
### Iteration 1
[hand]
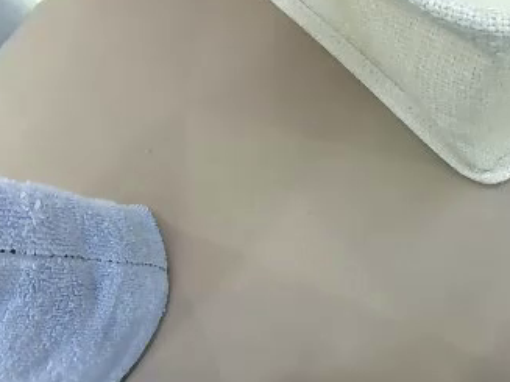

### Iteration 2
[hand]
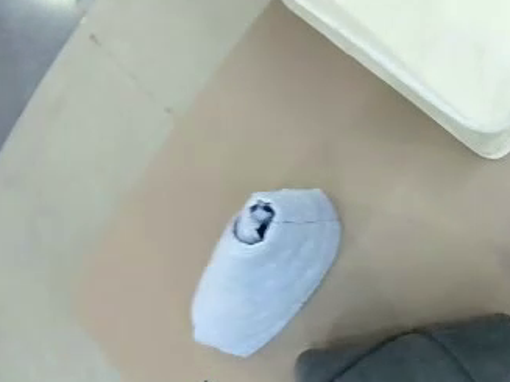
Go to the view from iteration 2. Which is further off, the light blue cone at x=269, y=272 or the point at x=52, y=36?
The point at x=52, y=36, it's more distant.
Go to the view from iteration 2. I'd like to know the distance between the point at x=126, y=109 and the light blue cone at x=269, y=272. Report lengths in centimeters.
Approximately 139.2 cm.
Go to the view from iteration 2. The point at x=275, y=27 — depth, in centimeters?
Close to 56.1 cm.
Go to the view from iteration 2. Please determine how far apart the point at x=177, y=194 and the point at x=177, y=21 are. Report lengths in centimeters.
The distance is about 117.7 cm.
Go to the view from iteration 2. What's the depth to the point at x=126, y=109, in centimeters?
About 170.6 cm from the camera.
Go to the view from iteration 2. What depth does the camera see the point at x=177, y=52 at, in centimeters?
The point at x=177, y=52 sits about 164.0 cm away.
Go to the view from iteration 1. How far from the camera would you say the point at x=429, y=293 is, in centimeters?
Maybe 23.5 cm.
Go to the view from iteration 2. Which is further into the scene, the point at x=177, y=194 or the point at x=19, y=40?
The point at x=19, y=40 is further.
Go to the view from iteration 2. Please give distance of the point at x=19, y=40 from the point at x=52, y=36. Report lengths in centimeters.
About 18.3 cm, straight-line.
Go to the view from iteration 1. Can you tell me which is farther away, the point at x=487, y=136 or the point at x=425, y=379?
That's the point at x=425, y=379.
